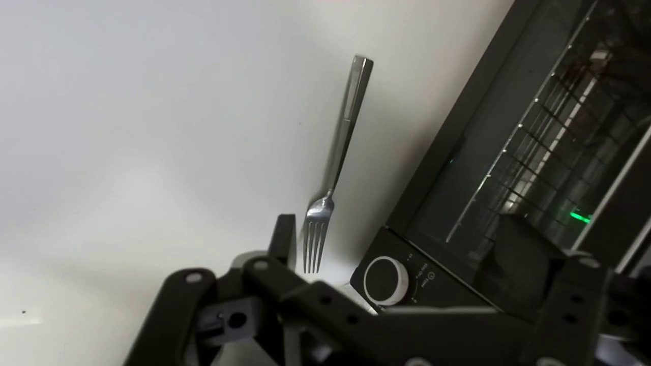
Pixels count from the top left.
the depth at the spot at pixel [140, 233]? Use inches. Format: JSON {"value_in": 12.0}
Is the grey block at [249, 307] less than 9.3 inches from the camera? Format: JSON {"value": true}
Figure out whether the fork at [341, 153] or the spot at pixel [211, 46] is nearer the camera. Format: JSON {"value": "spot at pixel [211, 46]"}
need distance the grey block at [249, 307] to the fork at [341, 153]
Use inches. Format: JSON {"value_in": 9.8}
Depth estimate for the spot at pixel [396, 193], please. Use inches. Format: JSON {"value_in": 15.7}
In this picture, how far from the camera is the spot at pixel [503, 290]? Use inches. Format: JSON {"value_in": 11.2}
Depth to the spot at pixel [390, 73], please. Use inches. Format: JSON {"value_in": 13.5}
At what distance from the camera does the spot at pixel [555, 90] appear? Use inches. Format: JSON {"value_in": 12.8}
